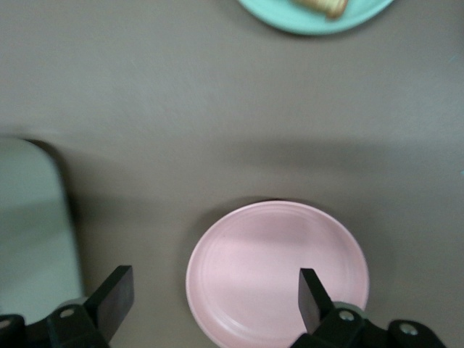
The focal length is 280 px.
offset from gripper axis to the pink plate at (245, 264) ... right: 2.3 cm / down: 5.5 cm
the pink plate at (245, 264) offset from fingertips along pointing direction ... 16.3 cm
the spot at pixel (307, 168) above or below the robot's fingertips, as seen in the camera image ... above
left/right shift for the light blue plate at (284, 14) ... right: 5.9 cm
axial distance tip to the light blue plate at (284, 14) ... 12.6 cm
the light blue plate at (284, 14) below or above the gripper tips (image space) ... above
